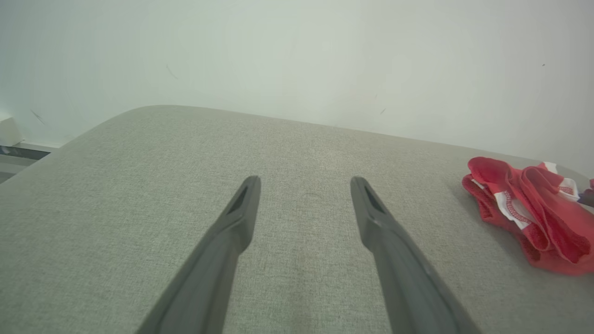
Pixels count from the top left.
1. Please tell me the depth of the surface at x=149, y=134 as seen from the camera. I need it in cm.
33.6 cm
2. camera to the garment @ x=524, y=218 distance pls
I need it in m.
0.219 m
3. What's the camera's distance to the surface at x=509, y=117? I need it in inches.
24.7 in
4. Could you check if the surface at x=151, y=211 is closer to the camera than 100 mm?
no
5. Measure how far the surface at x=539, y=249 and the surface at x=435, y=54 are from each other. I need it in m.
0.520 m
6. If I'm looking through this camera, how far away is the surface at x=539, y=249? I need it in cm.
20.1 cm
